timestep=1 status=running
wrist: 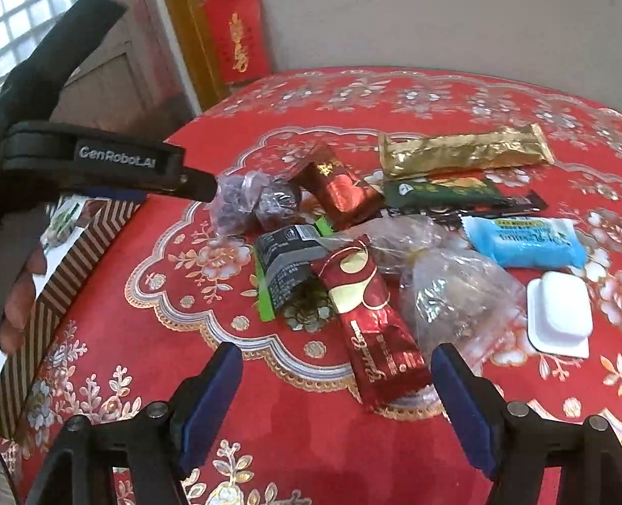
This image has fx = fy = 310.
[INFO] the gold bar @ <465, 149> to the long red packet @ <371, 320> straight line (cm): 18
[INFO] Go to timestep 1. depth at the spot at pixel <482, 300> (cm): 13
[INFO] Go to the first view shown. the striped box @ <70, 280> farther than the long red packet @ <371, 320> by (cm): 10
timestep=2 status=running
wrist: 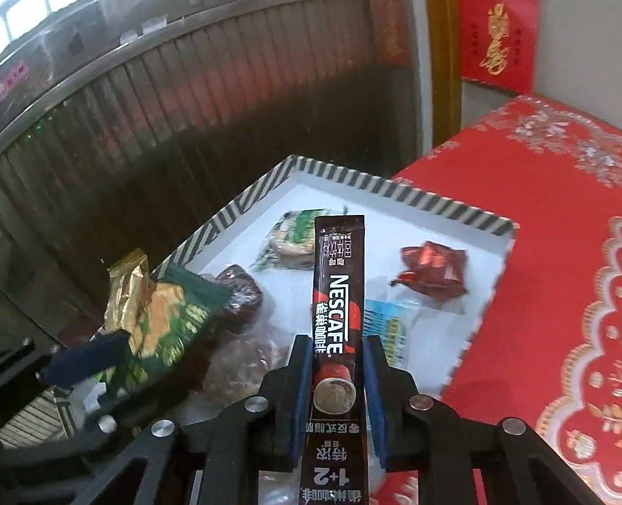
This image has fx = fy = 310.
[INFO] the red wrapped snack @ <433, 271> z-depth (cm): 17
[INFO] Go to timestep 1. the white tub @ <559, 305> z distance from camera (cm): 13
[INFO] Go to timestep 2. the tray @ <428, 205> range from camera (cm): 23
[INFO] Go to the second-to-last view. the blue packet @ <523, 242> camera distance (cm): 16
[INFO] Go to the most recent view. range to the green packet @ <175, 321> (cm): 14
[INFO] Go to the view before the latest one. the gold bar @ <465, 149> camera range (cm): 23
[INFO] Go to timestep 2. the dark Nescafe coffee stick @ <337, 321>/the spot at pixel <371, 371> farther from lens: dark Nescafe coffee stick @ <337, 321>
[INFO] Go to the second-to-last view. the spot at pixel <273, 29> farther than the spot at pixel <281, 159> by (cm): 25
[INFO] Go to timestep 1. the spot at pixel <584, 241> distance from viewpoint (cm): 17
